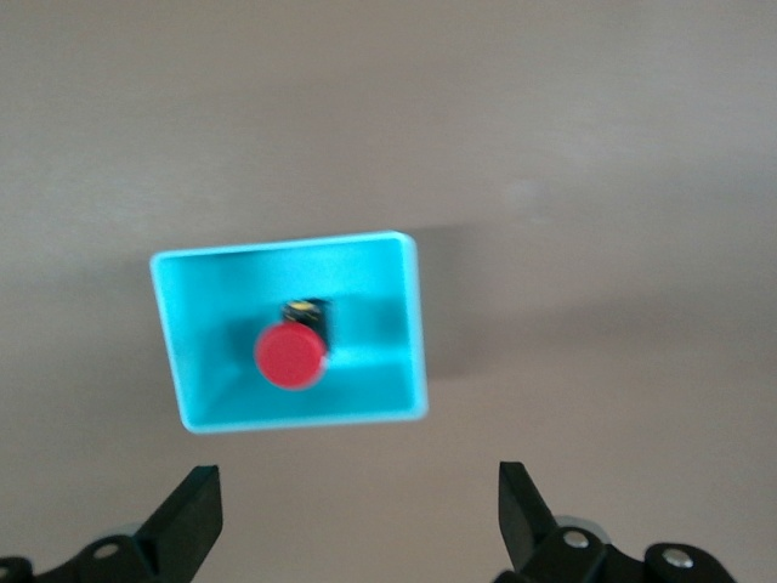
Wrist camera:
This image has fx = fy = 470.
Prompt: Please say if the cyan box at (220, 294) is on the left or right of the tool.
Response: Left.

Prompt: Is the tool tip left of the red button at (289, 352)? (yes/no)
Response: No.

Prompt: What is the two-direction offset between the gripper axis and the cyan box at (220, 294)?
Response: 0.110 metres to the left; 0.049 metres up.

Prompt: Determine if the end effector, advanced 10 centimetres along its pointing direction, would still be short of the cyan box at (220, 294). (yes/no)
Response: Yes.

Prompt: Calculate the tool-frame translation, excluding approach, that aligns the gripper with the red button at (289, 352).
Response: 0.045 metres to the left; 0.024 metres up.

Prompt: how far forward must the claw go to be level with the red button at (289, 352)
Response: ~0.092 metres.

